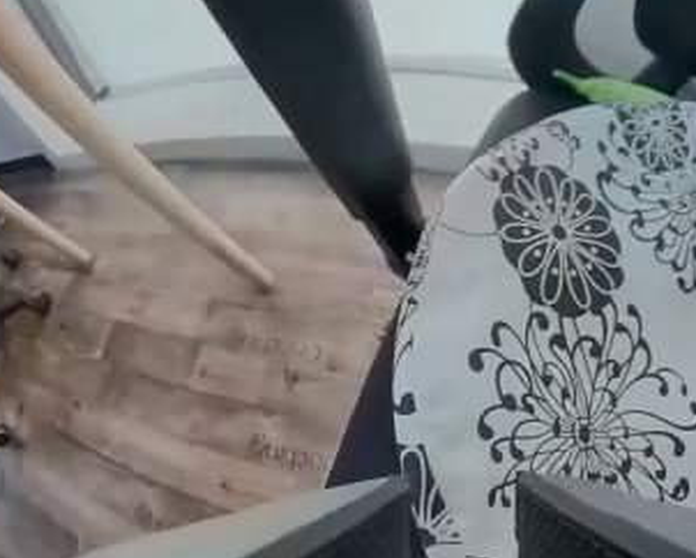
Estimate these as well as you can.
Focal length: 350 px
<question>which one is more distant the spot at x=681, y=317 or pixel x=174, y=95
Answer in a sentence.</question>
<answer>Pixel x=174, y=95, it's more distant.</answer>
<question>What is the depth value of pixel x=508, y=353? Tell me briefly.</question>
<answer>13.5 centimeters or so.</answer>
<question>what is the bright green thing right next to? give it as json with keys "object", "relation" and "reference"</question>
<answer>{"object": "bright green thing", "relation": "next to", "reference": "white surface with black flower pattern"}</answer>
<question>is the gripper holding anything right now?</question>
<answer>no, its jaws are open and there's nothing held between them.</answer>
<question>Need the closer of pixel x=404, y=54 and pixel x=291, y=1 to the camera. Answer in a sentence.</question>
<answer>That would be pixel x=291, y=1.</answer>
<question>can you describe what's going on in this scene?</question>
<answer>the camera looks down past an open gripper at a rounded white surface with a black flower print, with something bright green at its far edge. a thick black pole slants down beside it, and there are pale wooden legs on the left. the floor looks like wood planks with some writing on it, and the wall behind is pale.</answer>
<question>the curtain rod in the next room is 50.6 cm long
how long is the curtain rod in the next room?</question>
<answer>the curtain rod is 50.6 cm long.</answer>
